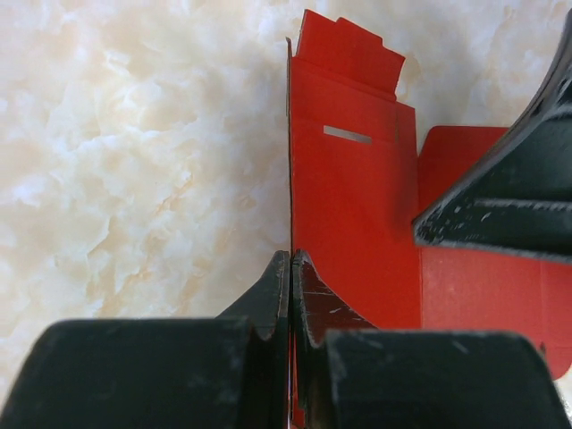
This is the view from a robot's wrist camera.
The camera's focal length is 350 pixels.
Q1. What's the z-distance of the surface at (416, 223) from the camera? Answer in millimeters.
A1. 182 mm

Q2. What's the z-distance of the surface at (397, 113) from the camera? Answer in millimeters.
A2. 209 mm

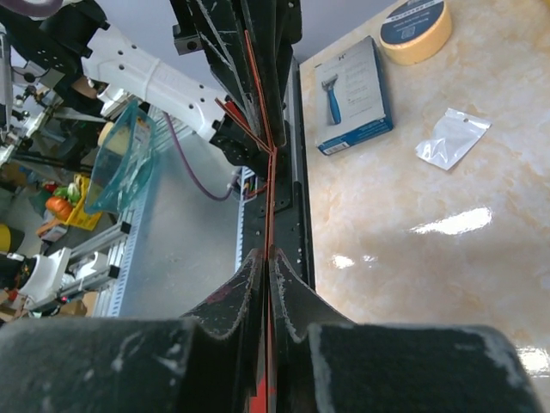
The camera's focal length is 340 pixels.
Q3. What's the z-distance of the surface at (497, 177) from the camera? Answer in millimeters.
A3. 370 mm

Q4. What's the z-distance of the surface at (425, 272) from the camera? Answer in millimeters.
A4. 375 mm

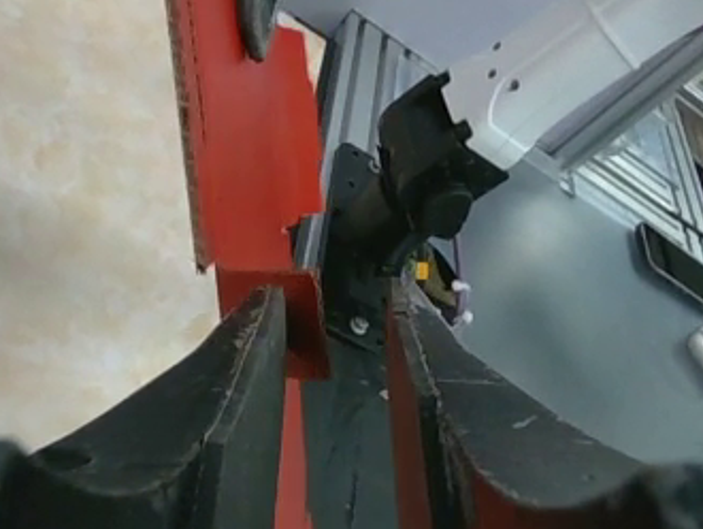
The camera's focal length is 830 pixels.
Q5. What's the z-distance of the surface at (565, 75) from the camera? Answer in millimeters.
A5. 503 mm

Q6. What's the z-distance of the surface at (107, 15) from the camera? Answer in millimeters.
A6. 625 mm

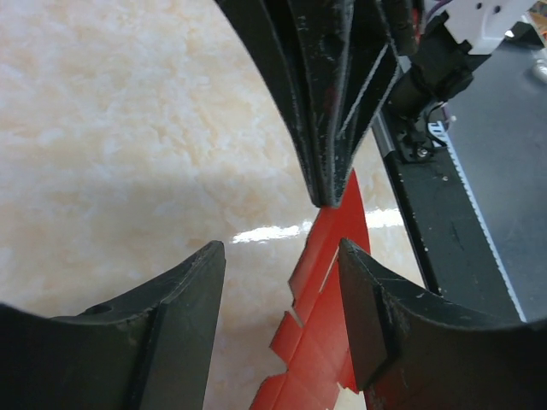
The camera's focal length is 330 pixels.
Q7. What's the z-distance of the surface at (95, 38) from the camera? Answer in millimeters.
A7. 402 mm

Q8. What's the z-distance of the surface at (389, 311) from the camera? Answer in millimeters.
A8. 79 mm

